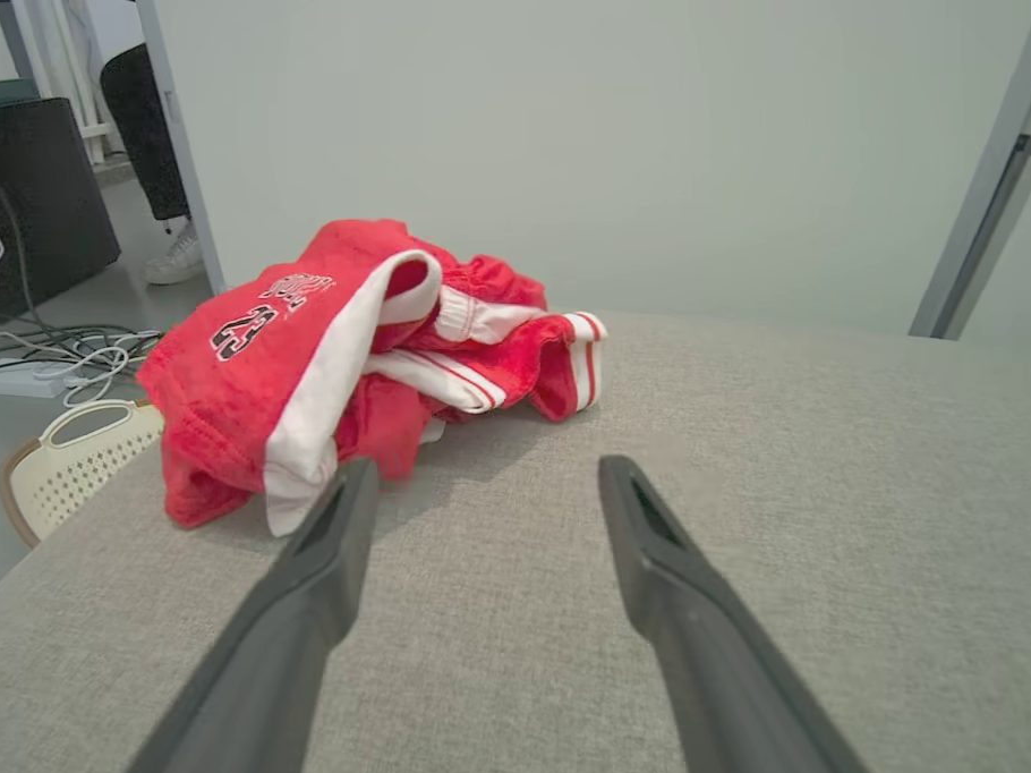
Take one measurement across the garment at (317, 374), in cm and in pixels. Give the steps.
Real span ≈ 18.4 cm
Endpoints: (162, 439), (539, 283)
Span in the image = √((539 - 162)² + (439 - 283)²) = 408 px
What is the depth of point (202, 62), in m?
0.679
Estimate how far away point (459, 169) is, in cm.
69.4
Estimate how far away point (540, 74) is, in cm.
61.9
